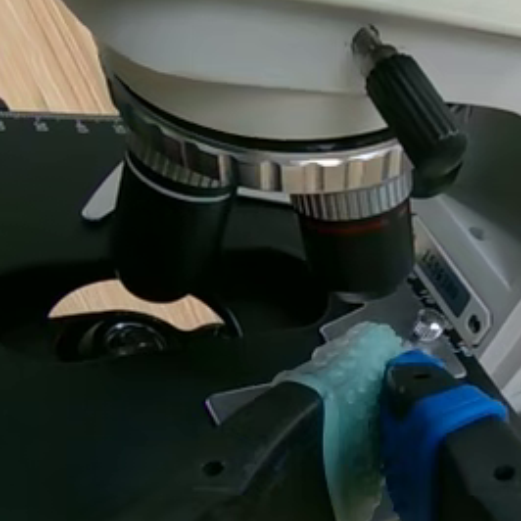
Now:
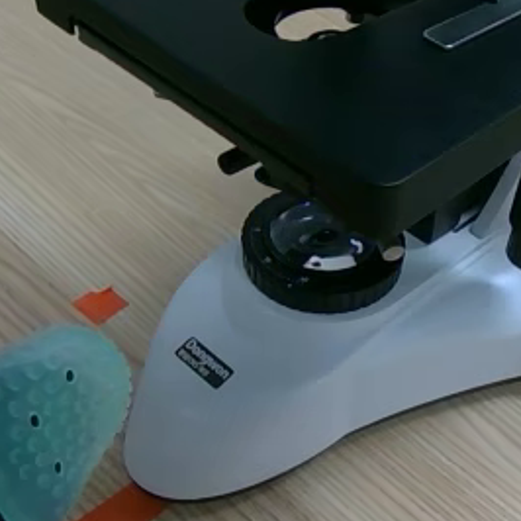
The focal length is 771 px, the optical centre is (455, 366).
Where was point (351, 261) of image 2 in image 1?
out of view
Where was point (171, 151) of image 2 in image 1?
hidden
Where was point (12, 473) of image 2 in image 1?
on the gripper
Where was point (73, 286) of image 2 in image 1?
out of view
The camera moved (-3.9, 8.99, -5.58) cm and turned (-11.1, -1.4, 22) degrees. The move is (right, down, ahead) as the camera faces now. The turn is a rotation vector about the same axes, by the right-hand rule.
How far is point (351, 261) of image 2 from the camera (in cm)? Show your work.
In image 1: out of view, so can't triangulate
Depth ≈ 29.7 cm
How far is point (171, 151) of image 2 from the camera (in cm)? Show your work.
In image 1: hidden, so can't triangulate
Depth ≈ 45.2 cm
